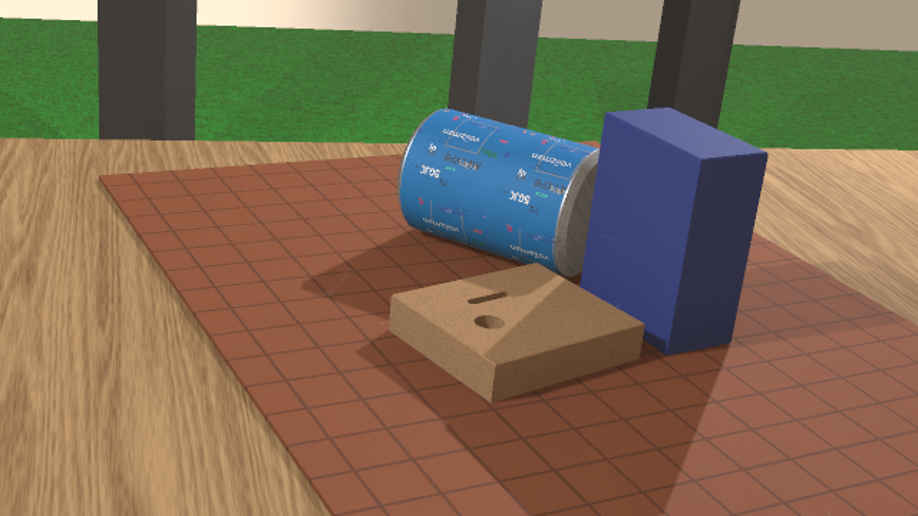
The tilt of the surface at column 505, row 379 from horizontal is 90°.
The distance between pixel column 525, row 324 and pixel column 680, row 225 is 0.090 m.
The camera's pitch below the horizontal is 23°.
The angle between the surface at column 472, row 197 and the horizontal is 82°.
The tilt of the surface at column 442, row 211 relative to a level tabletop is 75°.
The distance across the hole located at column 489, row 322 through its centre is 0.015 m.
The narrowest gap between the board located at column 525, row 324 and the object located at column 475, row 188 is 0.011 m.
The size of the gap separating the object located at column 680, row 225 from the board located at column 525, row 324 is 0.015 m.
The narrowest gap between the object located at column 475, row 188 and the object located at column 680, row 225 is 0.009 m.
